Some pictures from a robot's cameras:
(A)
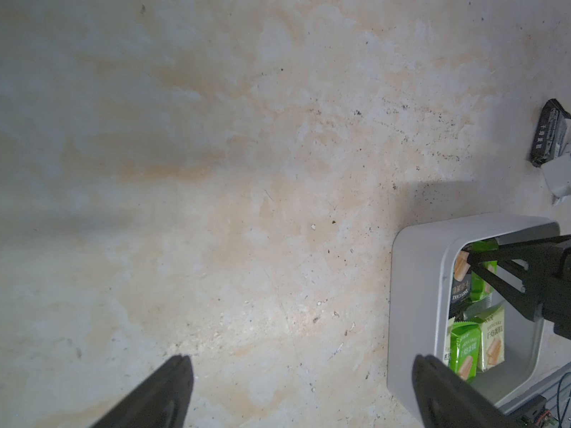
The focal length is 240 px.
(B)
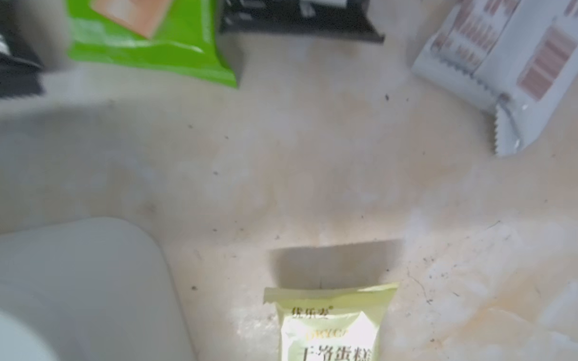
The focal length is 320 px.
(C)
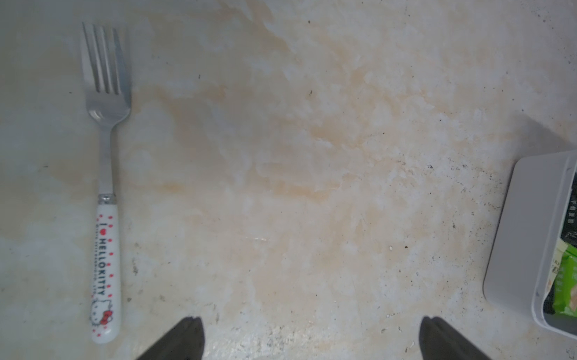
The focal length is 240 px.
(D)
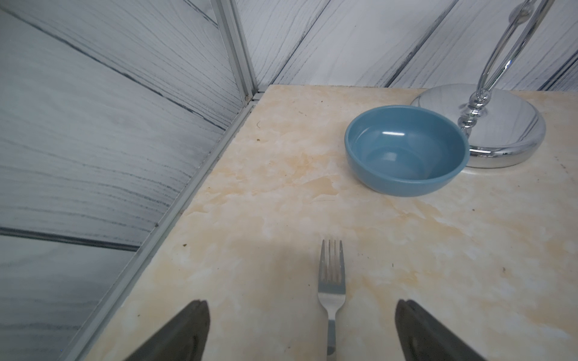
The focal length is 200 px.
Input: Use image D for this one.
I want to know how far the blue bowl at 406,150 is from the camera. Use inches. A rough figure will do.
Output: approximately 10 inches
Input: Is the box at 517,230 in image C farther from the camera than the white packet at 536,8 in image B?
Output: yes
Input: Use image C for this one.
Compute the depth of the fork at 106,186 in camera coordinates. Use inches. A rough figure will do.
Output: approximately 6 inches
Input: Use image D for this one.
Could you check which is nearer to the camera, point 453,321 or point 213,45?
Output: point 453,321
